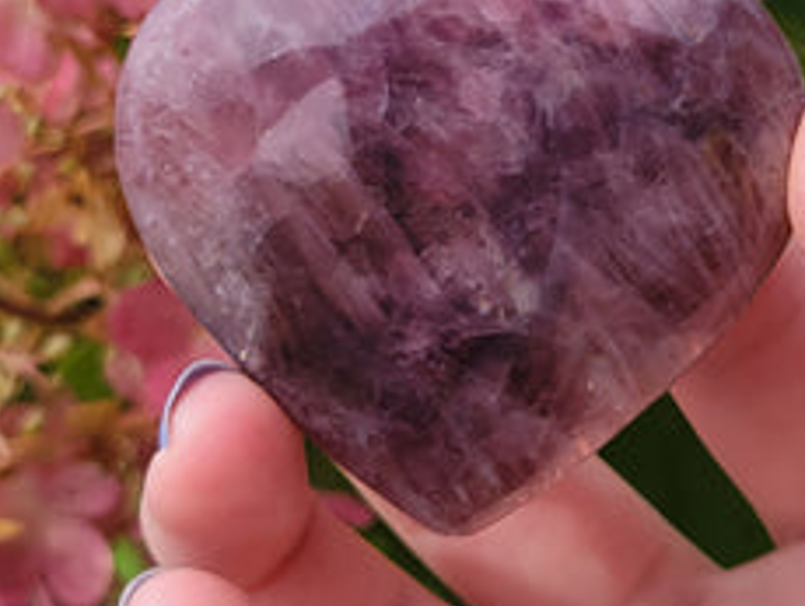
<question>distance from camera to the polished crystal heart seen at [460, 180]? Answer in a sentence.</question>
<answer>Along the camera's viewing axis, the polished crystal heart seen at [460, 180] is 29.6 cm out.</answer>
